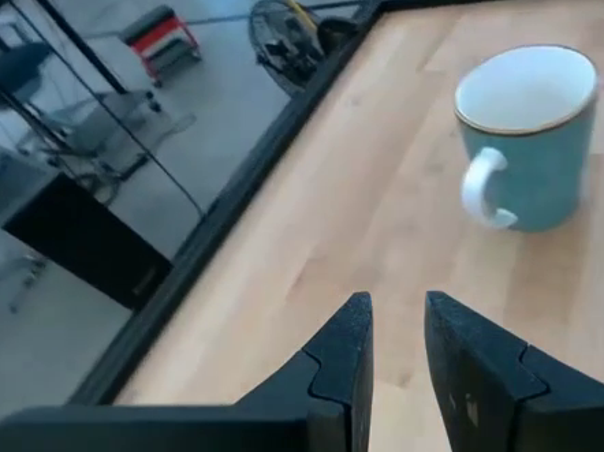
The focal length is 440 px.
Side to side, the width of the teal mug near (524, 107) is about 8.2 centimetres.
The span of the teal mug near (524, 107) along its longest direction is 13.9 centimetres.
